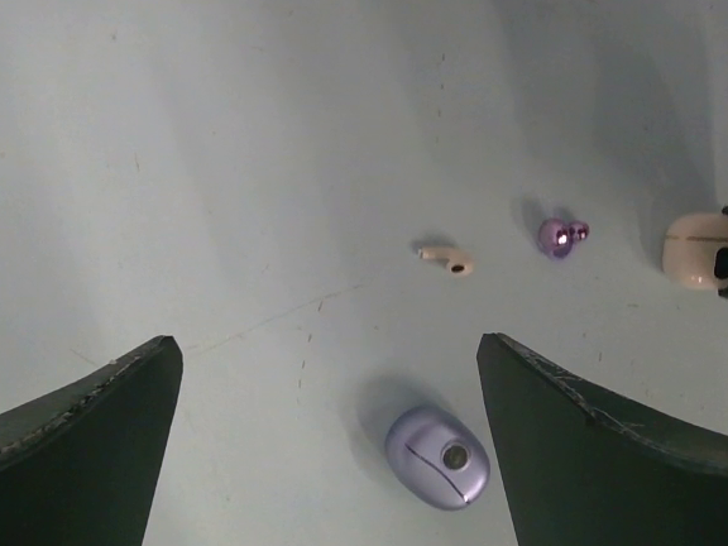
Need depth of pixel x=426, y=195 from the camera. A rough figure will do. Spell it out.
Thirty-two centimetres
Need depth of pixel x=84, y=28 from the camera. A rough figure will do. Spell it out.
Twenty-eight centimetres
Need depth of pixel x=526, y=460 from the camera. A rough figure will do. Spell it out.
Eleven centimetres
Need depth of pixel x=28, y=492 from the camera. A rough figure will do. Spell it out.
Seven centimetres
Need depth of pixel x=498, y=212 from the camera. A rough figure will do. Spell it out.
Thirty-two centimetres
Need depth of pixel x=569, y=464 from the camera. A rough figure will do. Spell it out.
Nine centimetres
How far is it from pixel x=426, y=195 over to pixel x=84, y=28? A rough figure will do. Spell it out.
Twenty-one centimetres
